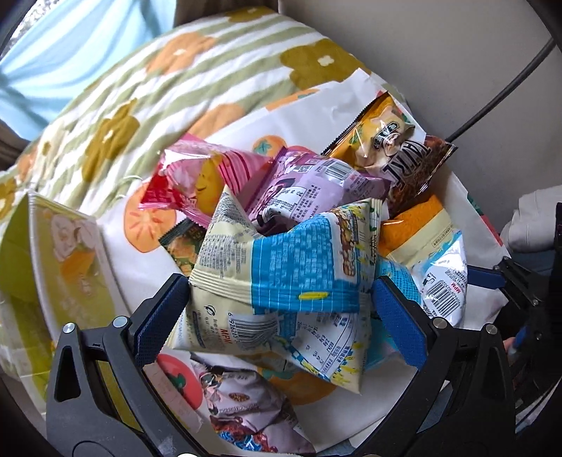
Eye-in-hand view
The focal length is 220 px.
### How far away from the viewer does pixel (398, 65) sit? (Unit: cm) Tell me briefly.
50.8 centimeters, roughly.

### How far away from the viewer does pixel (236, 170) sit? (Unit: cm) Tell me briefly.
19.2 centimeters, roughly.

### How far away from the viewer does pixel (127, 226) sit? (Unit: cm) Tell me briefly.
22.6 centimeters, roughly.

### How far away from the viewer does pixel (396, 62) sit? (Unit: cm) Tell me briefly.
50.7 centimeters, roughly.

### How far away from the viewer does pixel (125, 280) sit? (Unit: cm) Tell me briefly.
20.2 centimeters, roughly.

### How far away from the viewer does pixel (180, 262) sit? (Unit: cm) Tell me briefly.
21.1 centimeters, roughly.

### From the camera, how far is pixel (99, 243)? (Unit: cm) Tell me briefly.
Looks like 20.7 centimeters.

